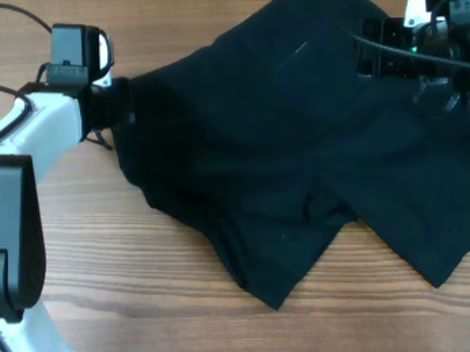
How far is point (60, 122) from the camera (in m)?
0.634
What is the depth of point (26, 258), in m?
0.494
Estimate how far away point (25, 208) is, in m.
0.489
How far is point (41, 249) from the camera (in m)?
0.528
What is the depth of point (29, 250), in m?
0.499
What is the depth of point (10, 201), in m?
0.483
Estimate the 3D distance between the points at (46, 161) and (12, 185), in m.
0.117
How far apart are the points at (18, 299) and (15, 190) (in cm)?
8.6
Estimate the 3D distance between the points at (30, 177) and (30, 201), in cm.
2.0
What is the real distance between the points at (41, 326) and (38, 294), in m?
0.090
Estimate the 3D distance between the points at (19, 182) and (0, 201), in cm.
2.1
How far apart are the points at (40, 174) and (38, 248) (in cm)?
8.7
